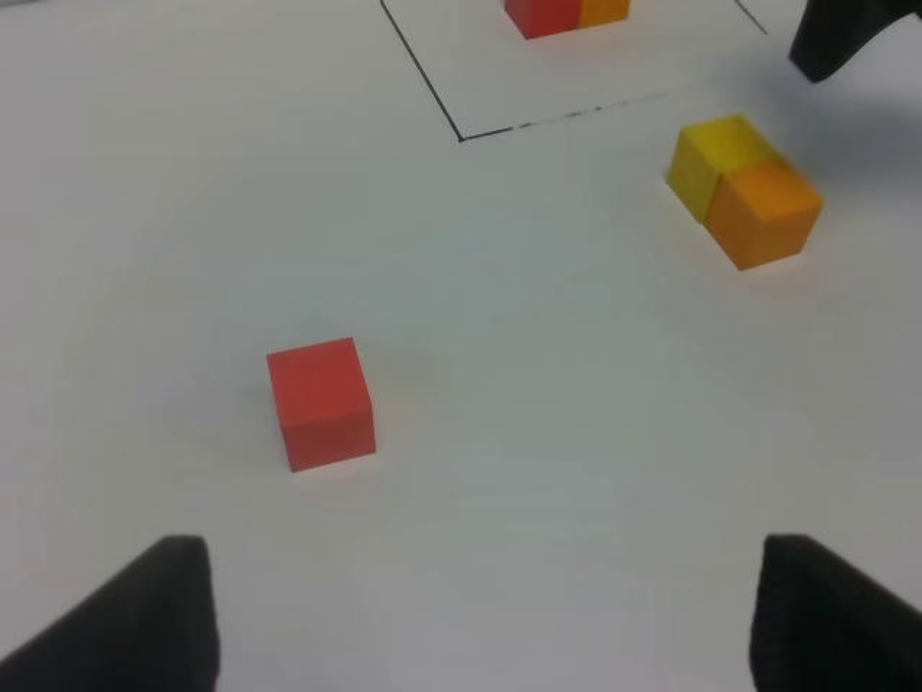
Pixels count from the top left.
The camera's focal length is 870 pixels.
### If this photo were flipped horizontally, left to right, would the orange block at column 764, row 212 be on the left or right side of the red block at column 319, row 381?
Left

### Suppose the red block at column 319, row 381 is centered in the frame; which way should the camera turn to center the yellow block at column 718, row 147 instead, right or left?
Right

### Suppose a toy car drives from the yellow block at column 718, row 147 straight to the photo's right side. Does it have to cross the middle of the photo?
No

### Suppose the robot wants the orange block at column 764, row 212 to leave its view as fast as possible. Should it rotate the camera left or right?
Left

